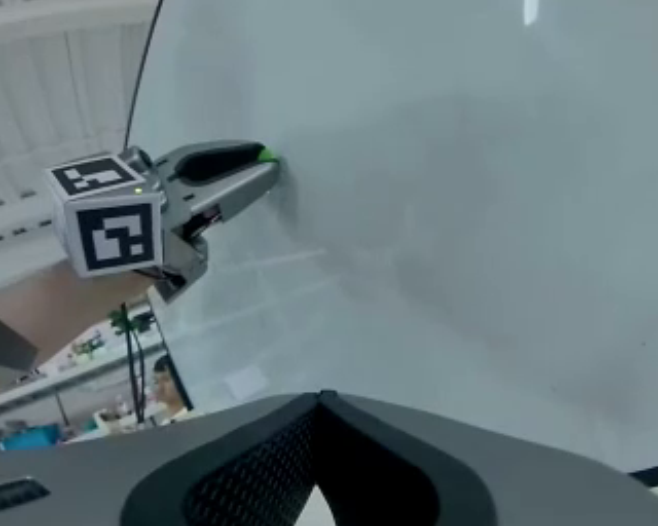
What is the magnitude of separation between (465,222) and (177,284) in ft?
0.882

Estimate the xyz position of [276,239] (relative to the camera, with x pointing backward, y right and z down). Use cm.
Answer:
(-36.1, -6.2, -2.8)

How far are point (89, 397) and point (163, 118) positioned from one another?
12.423ft

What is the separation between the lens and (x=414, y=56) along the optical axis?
0.641 feet

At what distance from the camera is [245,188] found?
0.269m

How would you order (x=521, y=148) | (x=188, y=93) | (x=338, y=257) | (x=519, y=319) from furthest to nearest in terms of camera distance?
(x=188, y=93) > (x=338, y=257) > (x=519, y=319) > (x=521, y=148)

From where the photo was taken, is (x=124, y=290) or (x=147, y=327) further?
(x=147, y=327)

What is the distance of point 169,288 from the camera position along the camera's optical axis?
29.3 centimetres

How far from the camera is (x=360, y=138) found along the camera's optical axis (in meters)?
0.248

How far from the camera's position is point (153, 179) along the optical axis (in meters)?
0.232

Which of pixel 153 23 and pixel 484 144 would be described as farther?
pixel 153 23

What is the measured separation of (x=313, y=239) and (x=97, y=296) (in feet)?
0.702

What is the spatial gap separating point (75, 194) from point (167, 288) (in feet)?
0.479

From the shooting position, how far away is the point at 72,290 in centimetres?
22.6

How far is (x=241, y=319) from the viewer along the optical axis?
1.549 ft

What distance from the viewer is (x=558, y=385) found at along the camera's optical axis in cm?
18.7

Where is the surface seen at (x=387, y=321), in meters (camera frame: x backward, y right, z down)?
(-0.279, 0.053, 0.054)

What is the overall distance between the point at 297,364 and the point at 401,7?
40.1 centimetres

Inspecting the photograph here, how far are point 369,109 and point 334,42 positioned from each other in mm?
77

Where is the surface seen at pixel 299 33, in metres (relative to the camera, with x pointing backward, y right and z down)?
(-0.259, -0.029, -0.226)

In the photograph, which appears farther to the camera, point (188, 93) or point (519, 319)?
point (188, 93)

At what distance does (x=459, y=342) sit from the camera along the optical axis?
0.235 meters

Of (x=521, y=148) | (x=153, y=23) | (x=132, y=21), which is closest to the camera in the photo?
(x=521, y=148)
